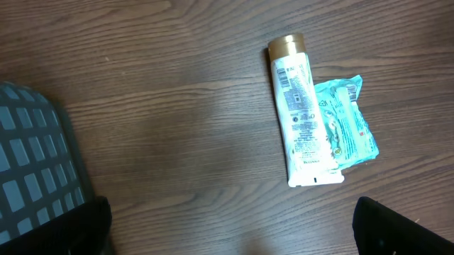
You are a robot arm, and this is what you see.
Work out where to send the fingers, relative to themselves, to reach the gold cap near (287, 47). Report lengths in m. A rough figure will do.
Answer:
Right: 0.08 m, up: 0.04 m, forward: 0.24 m
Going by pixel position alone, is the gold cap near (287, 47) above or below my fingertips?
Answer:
Above
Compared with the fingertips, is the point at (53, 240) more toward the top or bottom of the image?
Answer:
Bottom
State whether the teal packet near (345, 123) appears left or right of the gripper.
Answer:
Right
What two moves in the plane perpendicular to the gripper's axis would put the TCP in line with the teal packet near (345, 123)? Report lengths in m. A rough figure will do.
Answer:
Right: 0.16 m, down: 0.06 m
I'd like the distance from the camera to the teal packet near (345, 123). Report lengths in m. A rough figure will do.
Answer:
About 0.32 m
